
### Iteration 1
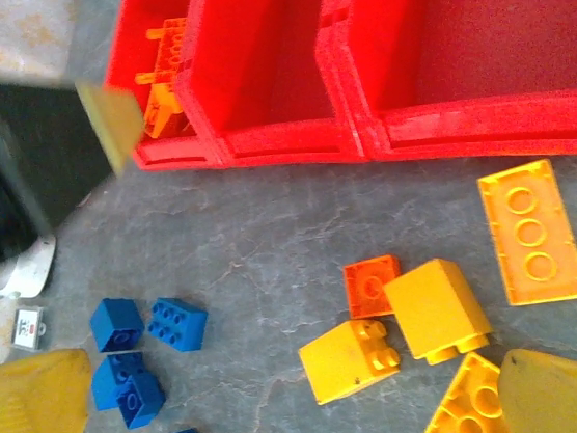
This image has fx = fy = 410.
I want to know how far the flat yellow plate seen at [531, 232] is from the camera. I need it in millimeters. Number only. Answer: 186
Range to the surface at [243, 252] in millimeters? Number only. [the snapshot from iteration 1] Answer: 320
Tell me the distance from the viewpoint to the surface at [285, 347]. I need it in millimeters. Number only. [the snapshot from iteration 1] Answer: 278

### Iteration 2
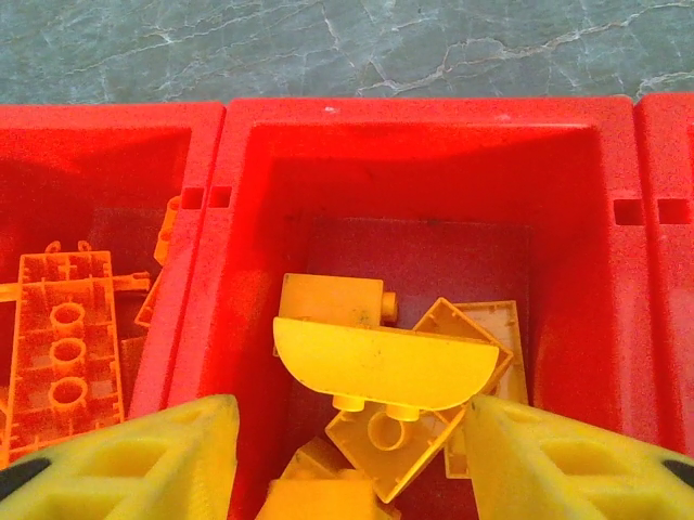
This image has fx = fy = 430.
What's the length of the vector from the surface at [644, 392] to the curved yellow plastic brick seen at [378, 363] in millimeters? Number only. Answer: 63

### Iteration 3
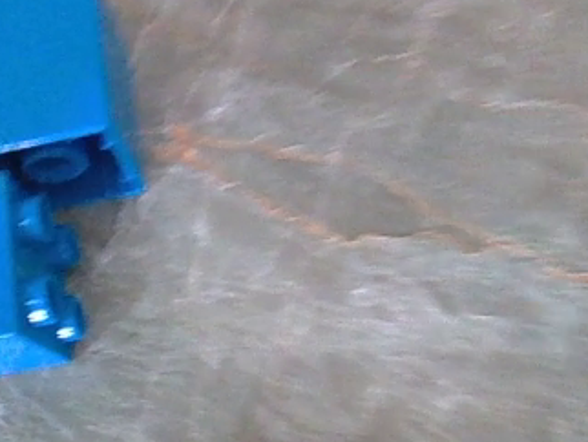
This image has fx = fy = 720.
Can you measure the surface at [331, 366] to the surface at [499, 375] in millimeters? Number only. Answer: 33
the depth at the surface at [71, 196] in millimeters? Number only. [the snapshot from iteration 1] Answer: 150
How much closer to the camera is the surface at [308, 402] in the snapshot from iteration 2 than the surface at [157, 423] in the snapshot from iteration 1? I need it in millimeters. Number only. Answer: 174
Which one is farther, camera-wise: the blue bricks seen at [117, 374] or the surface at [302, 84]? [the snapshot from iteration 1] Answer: blue bricks seen at [117, 374]
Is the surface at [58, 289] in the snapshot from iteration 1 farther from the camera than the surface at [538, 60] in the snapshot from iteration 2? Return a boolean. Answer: True
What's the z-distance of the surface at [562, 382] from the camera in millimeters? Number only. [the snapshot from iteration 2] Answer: 134
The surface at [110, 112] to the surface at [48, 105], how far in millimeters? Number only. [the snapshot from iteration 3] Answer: 12
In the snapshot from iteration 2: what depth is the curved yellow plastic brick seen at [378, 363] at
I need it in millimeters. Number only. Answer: 117
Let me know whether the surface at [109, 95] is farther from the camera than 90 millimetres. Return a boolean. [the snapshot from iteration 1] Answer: True
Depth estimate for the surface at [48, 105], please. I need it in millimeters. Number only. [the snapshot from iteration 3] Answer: 133
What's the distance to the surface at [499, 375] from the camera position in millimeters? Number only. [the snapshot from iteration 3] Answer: 145
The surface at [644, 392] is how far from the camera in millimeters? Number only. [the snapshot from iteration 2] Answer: 94
